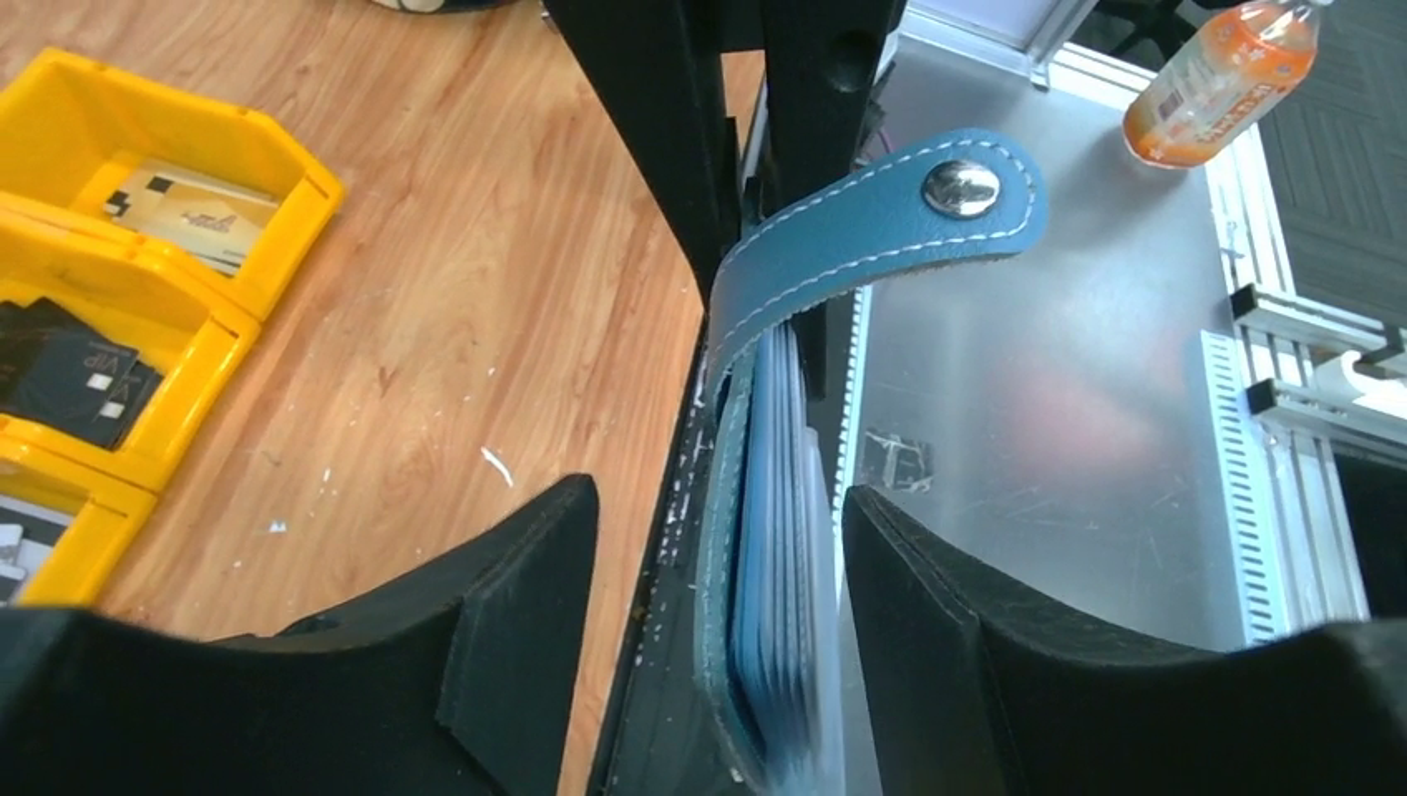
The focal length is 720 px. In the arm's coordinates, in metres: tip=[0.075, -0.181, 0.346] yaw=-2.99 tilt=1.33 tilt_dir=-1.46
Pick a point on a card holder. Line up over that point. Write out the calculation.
Card holder: pixel (939, 208)
Where the gripper would land: (608, 666)
Offset right in the picture ≈ 0.014 m
Offset up in the picture ≈ 0.014 m
Picture right, in the arm's axes = (cos(yaw), sin(yaw)) = (cos(-2.99), sin(-2.99)) = (-0.989, -0.151)
Picture up, in the arm's axes = (-sin(yaw), cos(yaw)) = (0.151, -0.989)
Move = offset right * picture right + offset up * picture up = 0.014 * (-0.989, -0.151) + 0.014 * (0.151, -0.989) = (-0.012, -0.016) m
Goal = tip + move = (0.075, -0.181) + (-0.012, -0.016) = (0.063, -0.197) m
Distance to move = sqrt((-0.012)^2 + (-0.016)^2) = 0.02000 m
Lined up before the move (within 0.02 m)? 0.02000 >= 0.02, so no
